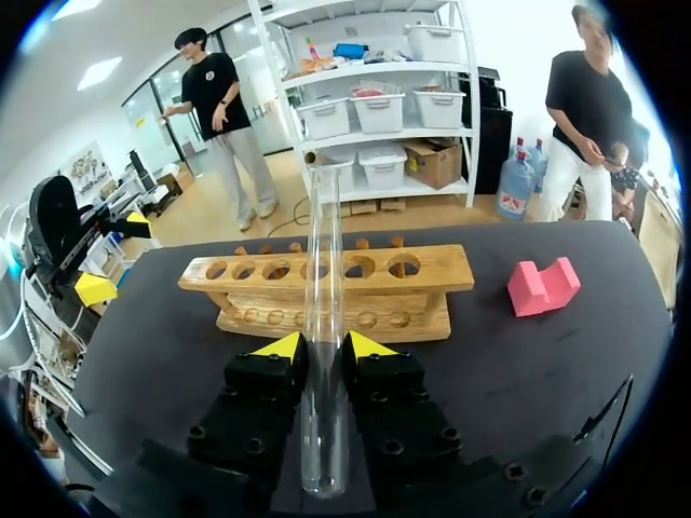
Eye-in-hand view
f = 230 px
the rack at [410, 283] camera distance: 0.4 ft
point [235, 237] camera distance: 5.9 ft
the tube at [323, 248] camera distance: 0.4 ft
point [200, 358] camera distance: 0.7 ft
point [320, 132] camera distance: 4.0 ft
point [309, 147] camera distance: 4.3 ft
